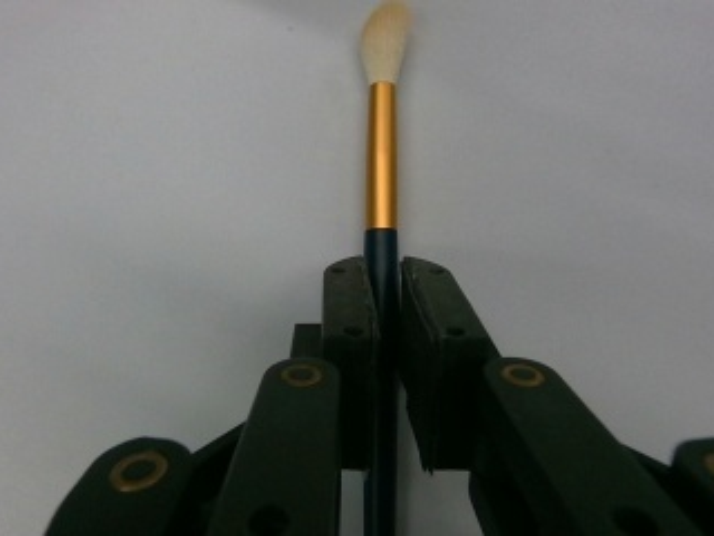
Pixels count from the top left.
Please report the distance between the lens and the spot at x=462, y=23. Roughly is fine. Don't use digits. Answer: one hundred twenty-one millimetres
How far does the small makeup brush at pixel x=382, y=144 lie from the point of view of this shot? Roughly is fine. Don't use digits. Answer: one hundred eleven millimetres
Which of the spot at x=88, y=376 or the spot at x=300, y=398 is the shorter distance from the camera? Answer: the spot at x=300, y=398
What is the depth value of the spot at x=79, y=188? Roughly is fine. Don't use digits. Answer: one hundred fourteen millimetres
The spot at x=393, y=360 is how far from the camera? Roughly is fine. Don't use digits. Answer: ninety-one millimetres
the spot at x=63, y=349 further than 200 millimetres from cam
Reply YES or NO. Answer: NO
